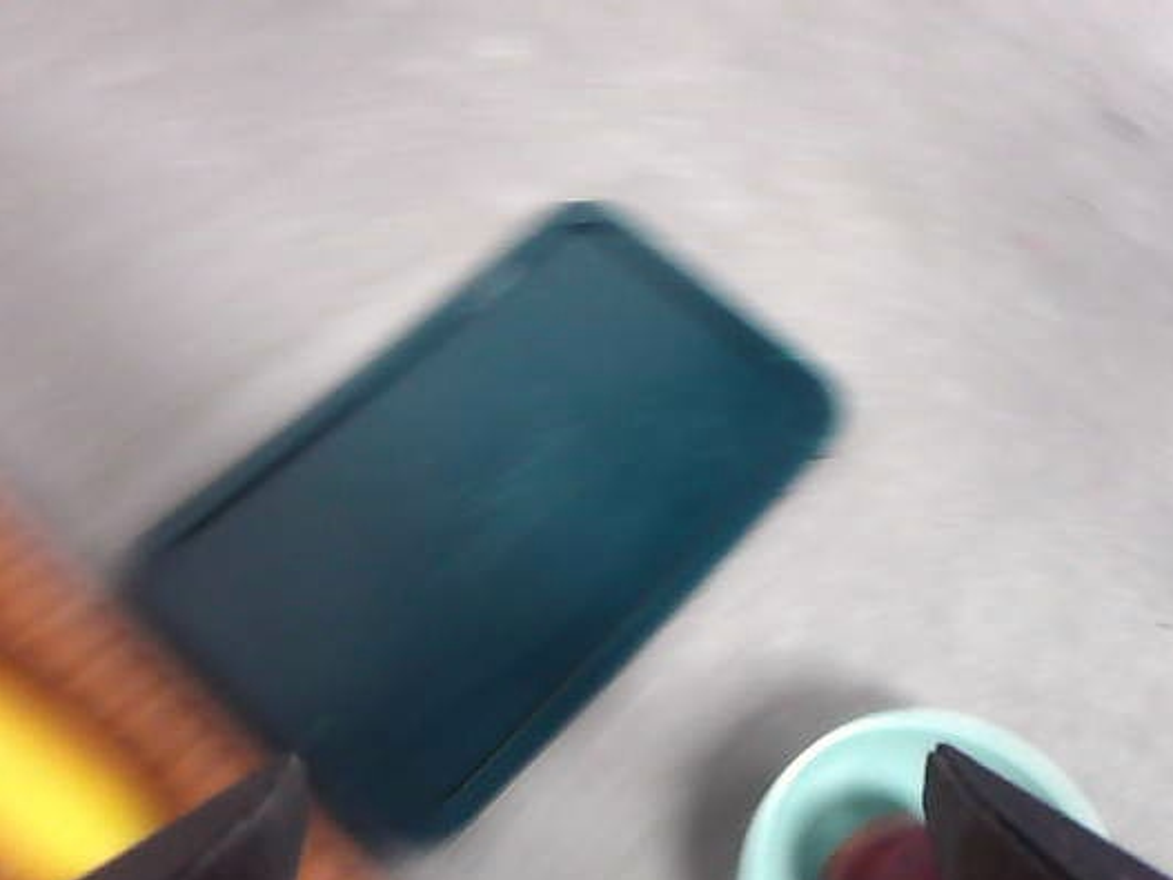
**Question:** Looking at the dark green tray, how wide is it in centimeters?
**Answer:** Just about 16.2 centimeters.

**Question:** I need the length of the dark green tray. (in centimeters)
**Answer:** Around 25.8 centimeters long.

